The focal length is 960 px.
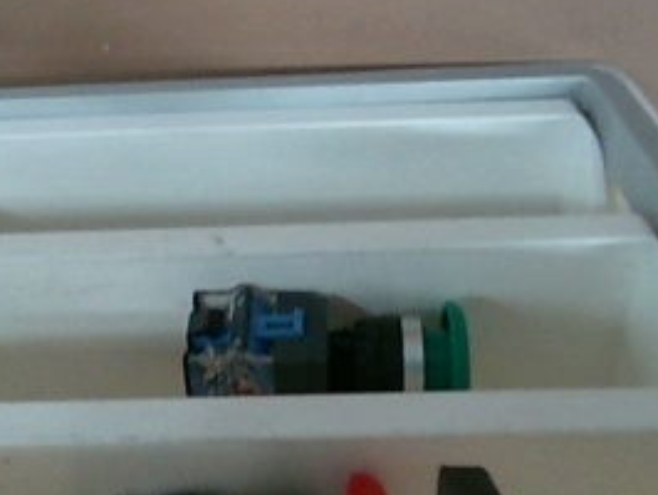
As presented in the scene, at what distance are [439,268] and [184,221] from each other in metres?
0.105

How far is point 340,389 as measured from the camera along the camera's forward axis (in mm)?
268

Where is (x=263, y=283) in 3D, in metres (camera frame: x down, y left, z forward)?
(0.010, 0.019, 0.275)

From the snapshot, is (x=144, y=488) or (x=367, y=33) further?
(x=367, y=33)

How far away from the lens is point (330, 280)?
0.275 metres

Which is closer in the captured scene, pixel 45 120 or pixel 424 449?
pixel 424 449

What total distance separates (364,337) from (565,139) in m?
0.105

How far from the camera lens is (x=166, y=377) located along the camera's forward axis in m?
0.290

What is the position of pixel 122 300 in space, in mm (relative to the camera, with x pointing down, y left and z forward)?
(15, 61, 278)

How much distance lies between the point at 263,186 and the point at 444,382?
0.102 metres

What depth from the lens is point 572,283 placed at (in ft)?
0.898

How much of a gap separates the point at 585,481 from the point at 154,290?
12.5cm

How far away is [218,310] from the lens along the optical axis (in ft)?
0.900

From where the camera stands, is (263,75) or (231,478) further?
(263,75)

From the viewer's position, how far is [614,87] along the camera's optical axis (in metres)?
0.321

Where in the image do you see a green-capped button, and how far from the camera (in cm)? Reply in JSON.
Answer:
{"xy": [322, 345], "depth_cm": 26.6}

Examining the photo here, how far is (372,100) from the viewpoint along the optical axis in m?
0.325

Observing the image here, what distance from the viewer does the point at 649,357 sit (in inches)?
10.62
